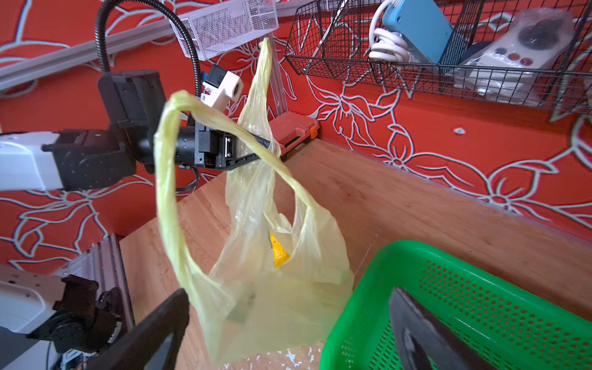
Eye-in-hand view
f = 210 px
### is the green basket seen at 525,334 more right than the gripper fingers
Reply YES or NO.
YES.

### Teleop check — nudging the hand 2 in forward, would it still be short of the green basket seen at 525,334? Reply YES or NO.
YES.

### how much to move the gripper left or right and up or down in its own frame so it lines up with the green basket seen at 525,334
Right: 12.5 in and down: 8.3 in.

